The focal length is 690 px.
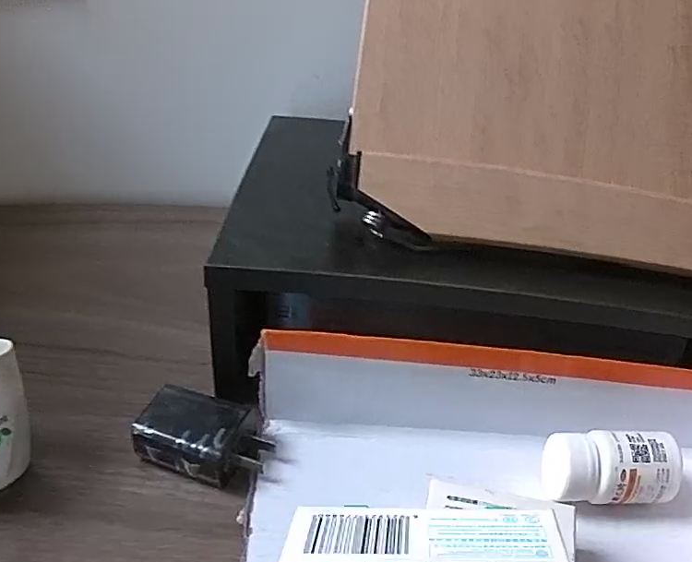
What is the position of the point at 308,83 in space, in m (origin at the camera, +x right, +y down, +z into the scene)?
(-0.027, -0.133, 0.450)

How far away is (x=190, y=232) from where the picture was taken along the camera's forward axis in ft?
1.492

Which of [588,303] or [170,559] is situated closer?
[170,559]

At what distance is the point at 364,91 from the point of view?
30.9 cm

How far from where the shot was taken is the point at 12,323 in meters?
0.364

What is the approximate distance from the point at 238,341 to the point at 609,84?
21.1cm

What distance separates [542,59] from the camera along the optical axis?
1.016 ft

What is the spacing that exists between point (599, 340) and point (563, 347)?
1.7 cm

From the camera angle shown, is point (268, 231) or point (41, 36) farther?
point (41, 36)

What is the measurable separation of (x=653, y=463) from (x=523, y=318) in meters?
0.083

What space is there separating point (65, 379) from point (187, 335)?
0.228 feet

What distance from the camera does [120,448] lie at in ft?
0.948

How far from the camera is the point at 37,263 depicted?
0.419 m

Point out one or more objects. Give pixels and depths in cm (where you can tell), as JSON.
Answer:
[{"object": "orange-rimmed white box tray", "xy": [504, 361], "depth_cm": 28.7}, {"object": "paper slip", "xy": [485, 499]}, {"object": "black charger", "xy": [195, 436], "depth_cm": 27.1}, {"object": "black monitor stand", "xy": [614, 296], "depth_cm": 28.2}, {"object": "white pill bottle", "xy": [614, 464], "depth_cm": 25.6}]

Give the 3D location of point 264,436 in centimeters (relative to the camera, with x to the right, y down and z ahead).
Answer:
(-3.6, 6.7, 29.6)

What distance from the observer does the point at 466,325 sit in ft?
0.950

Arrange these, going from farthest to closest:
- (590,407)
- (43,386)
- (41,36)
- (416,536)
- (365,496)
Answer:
(41,36) → (43,386) → (590,407) → (365,496) → (416,536)

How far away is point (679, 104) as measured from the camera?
12.17 inches
